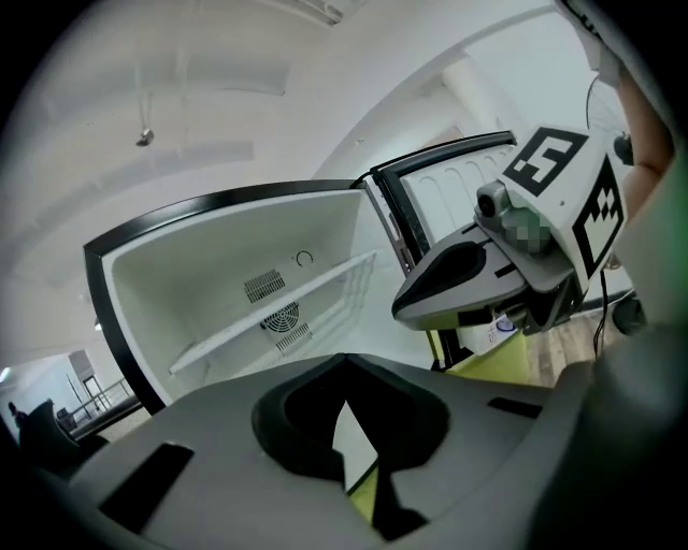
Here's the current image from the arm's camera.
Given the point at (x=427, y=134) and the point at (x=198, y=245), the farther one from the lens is the point at (x=427, y=134).
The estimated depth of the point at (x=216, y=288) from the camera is 27.4 centimetres.
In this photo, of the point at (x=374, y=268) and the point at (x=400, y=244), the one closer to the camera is the point at (x=400, y=244).
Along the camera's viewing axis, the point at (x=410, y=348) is 35.8 centimetres out.
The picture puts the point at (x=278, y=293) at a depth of 35.8 centimetres.
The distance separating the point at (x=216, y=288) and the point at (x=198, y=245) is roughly 16.1 centimetres.
